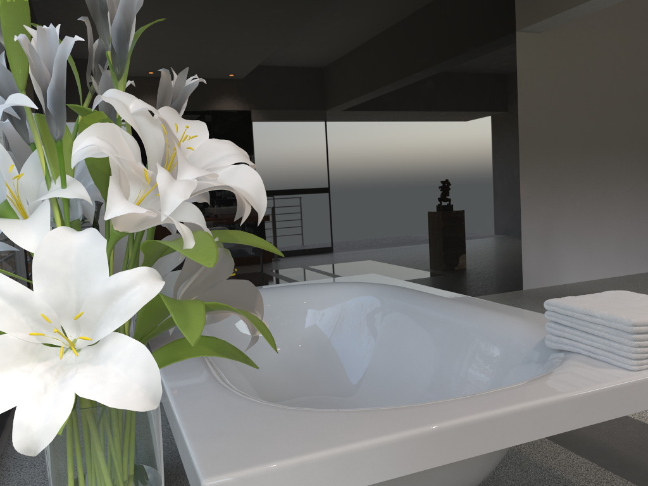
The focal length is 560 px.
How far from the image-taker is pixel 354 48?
14.4 feet

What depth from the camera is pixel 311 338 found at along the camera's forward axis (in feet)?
9.27

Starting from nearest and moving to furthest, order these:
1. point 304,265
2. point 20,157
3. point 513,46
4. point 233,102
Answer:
point 20,157, point 233,102, point 304,265, point 513,46

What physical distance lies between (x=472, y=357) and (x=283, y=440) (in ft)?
3.77

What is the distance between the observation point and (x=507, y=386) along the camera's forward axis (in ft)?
4.31

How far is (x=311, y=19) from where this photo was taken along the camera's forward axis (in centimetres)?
424

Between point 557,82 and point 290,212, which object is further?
point 557,82

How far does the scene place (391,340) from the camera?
257 centimetres

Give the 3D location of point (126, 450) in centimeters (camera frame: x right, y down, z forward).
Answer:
(-24, 25, 67)

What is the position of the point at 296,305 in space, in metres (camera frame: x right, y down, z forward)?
(-0.14, 0.35, 2.85)

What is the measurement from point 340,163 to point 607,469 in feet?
9.75

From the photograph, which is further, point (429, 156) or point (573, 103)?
point (573, 103)

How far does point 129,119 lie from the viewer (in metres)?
0.63

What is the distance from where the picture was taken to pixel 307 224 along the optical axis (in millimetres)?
4317

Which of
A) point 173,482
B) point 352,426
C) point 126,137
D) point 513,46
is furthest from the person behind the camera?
point 513,46

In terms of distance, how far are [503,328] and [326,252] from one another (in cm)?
252

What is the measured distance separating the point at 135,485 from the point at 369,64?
416 cm

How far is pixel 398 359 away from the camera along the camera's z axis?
8.09 ft

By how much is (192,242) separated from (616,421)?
225 centimetres

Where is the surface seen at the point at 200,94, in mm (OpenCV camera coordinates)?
(-874, -1009, 3965)

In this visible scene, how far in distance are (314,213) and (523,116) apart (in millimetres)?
2182

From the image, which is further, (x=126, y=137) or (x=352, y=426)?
(x=352, y=426)

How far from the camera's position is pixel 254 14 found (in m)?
4.08
